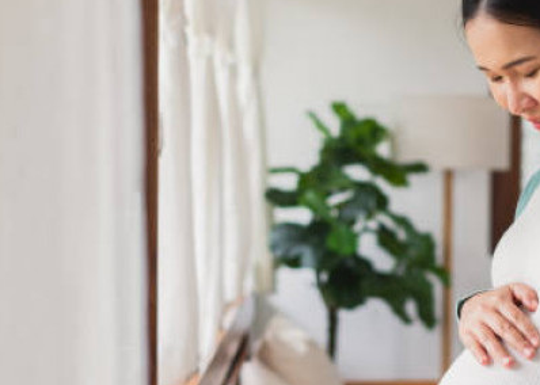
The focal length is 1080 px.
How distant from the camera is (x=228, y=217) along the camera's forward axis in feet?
12.6

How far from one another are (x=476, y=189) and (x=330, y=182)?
1.06 metres

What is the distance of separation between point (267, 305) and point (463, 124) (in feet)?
4.36

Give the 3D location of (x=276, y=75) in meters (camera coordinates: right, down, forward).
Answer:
(0.03, -0.56, 5.19)

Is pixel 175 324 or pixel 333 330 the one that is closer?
pixel 175 324

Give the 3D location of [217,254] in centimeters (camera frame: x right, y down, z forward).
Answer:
(-16, 19, 334)

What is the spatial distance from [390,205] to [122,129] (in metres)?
3.88

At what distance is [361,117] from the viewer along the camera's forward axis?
16.9 feet

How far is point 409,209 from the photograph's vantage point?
5.16m

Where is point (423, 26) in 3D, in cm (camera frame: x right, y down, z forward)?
(74, -80, 520)

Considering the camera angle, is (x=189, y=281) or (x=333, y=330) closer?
(x=189, y=281)

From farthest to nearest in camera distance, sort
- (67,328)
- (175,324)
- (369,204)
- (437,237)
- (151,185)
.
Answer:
(437,237), (369,204), (175,324), (151,185), (67,328)

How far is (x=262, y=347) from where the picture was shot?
361cm

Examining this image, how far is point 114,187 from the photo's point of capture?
1.30 m

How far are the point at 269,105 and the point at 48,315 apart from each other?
13.5 ft

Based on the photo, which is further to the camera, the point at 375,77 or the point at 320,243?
the point at 375,77

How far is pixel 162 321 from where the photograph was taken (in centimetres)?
252

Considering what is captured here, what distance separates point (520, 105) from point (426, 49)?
13.1 feet

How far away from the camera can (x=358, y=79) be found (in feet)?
17.0

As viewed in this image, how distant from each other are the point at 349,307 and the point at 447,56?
148cm

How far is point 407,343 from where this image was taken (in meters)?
5.16

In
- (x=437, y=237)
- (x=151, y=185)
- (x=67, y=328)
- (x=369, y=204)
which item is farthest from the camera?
(x=437, y=237)

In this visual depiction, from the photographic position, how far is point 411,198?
5.15 metres
